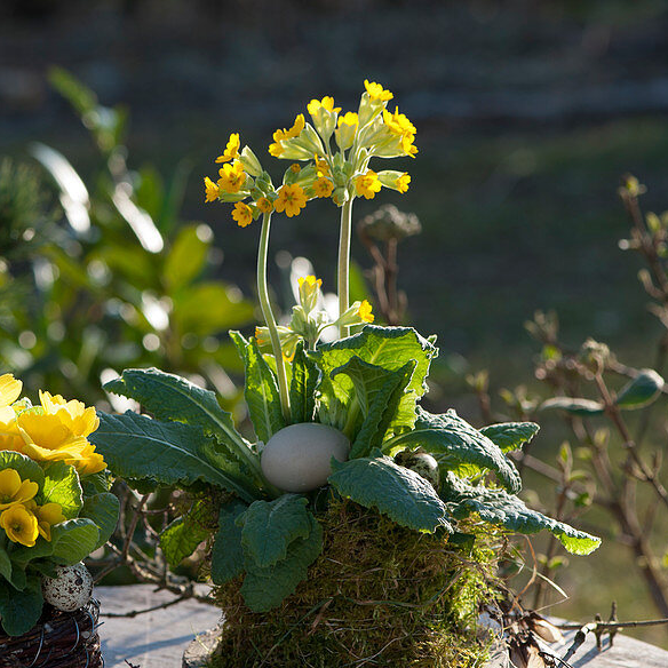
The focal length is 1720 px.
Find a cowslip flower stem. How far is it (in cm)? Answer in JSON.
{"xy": [270, 316], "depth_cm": 90.0}
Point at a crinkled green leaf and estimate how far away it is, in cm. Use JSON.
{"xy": [165, 453], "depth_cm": 91.0}
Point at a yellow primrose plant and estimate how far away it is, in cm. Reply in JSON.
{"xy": [324, 424], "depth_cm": 90.4}
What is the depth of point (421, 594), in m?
0.889
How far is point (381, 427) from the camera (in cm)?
89.7
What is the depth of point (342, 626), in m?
0.882
